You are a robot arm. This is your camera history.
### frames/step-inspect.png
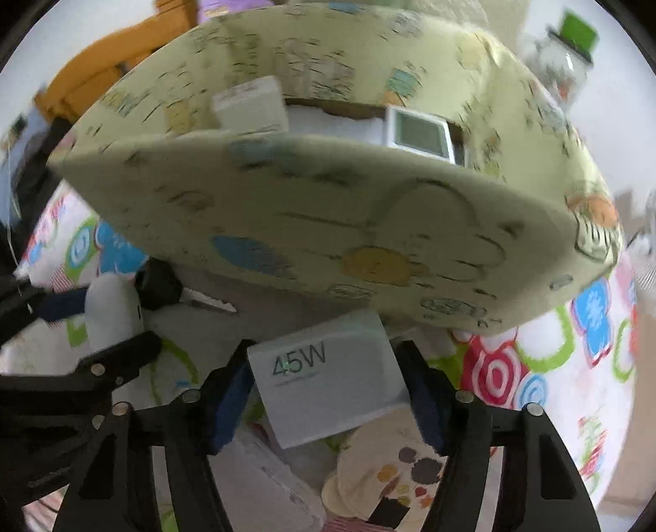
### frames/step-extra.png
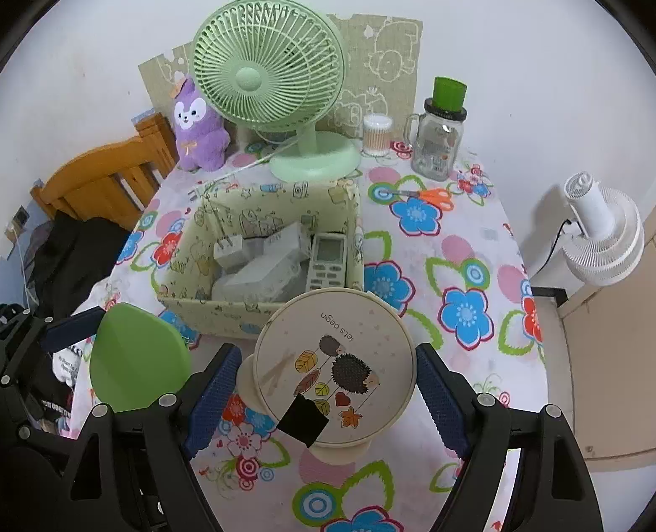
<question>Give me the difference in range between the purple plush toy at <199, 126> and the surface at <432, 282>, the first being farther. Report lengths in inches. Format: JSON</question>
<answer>{"answer_in": 3.9}</answer>
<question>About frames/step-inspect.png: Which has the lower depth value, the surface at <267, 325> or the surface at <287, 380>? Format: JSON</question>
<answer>{"answer": "surface at <287, 380>"}</answer>
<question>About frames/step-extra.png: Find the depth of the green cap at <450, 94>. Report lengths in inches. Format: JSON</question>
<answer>{"answer_in": 11.5}</answer>
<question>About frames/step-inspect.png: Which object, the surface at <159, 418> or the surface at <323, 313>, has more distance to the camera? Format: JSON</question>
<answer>{"answer": "surface at <323, 313>"}</answer>
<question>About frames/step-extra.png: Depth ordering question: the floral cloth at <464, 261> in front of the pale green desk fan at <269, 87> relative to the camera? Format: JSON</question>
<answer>{"answer": false}</answer>
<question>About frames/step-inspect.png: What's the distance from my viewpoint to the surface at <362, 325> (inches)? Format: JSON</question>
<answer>{"answer_in": 3.9}</answer>
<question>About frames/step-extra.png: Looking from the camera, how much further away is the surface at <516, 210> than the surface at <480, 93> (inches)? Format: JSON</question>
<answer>{"answer_in": 9.3}</answer>
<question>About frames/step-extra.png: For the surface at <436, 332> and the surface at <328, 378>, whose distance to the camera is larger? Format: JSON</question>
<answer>{"answer": "surface at <436, 332>"}</answer>
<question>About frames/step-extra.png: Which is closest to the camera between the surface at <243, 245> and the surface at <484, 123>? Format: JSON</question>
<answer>{"answer": "surface at <243, 245>"}</answer>
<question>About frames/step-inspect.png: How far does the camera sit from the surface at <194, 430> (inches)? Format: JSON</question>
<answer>{"answer_in": 2.2}</answer>
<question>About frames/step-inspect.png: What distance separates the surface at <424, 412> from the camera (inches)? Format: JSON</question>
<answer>{"answer_in": 2.9}</answer>
